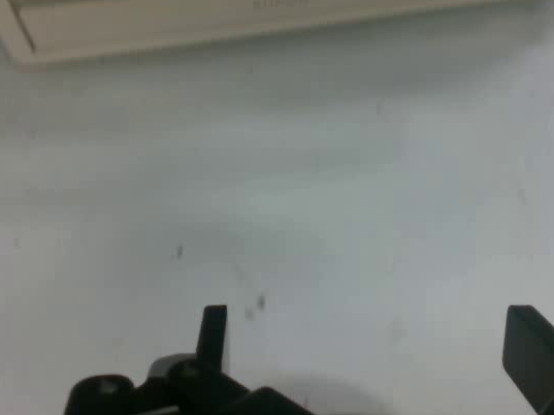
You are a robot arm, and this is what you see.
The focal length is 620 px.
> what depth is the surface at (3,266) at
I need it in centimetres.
43.9 cm
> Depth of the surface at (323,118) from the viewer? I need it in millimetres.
491 mm
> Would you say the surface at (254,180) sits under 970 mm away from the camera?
yes
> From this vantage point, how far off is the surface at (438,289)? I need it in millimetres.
435 mm
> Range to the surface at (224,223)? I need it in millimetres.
453 mm
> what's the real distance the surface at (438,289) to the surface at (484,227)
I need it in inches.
2.3 in
